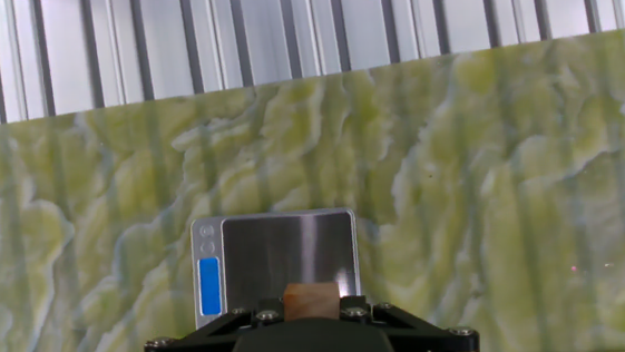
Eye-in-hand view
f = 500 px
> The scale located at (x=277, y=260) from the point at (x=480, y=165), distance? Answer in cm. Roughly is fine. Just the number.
17
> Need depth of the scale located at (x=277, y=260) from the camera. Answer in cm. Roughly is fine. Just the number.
38
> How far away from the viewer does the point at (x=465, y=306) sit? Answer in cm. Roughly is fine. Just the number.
39
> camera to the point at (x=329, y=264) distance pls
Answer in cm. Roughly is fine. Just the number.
38
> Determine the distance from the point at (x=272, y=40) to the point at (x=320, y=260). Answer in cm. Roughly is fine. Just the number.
18
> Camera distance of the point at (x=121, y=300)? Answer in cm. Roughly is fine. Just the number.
39
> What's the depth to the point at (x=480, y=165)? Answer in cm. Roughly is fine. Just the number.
39
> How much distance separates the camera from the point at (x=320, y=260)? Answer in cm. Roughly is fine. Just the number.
38
